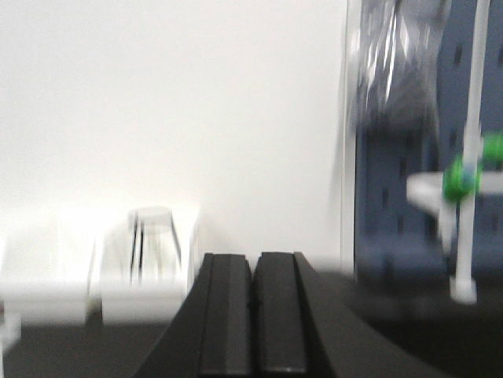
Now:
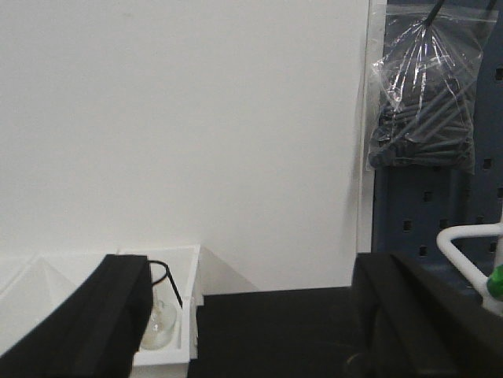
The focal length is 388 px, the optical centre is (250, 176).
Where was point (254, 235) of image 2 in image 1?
[249, 201]
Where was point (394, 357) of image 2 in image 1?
on the gripper
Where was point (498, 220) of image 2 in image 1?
[467, 190]
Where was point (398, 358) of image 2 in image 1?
on the gripper
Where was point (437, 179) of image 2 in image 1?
[410, 149]
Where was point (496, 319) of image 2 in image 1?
on the gripper
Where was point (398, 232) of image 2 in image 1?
[378, 198]
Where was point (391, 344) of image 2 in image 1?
on the gripper
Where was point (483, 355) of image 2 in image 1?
on the gripper
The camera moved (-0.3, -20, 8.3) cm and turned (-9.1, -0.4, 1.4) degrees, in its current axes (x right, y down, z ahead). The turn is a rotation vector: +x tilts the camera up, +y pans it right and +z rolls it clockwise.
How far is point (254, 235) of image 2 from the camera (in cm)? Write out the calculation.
Same point in image 1: (249, 201)
Lens distortion: small
Corrected for the turn = (249, 201) rotated by (9.1, 0.4, -1.4) degrees = (252, 139)
Parallax in y = 139 - 235 = -96 px
Pixels from centre = 139 - 176 = -37 px
Depth = (focal length * move down - pixels from centre * move ahead) / parallax = (388 * (-20) - (-37) * 8.3) / (-96) = (-7760 - (-307.1)) / (-96) = -7452.9 / (-96) = 77.6 cm
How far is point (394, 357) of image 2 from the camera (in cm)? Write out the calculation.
Same point in image 1: it moves with the camera, so can't triangulate
Depth by eye ~ 7.9 cm
